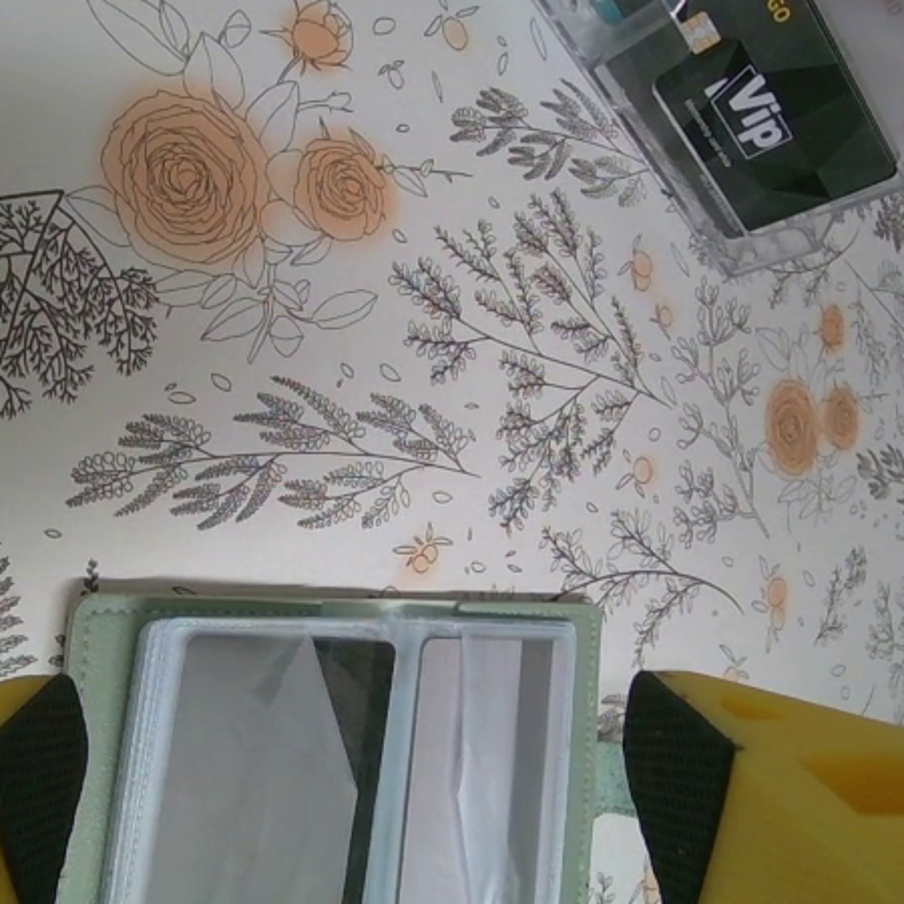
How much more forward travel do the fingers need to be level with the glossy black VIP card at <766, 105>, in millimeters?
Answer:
197
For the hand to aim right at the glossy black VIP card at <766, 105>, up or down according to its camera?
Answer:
up
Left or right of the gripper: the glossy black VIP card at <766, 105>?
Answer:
right
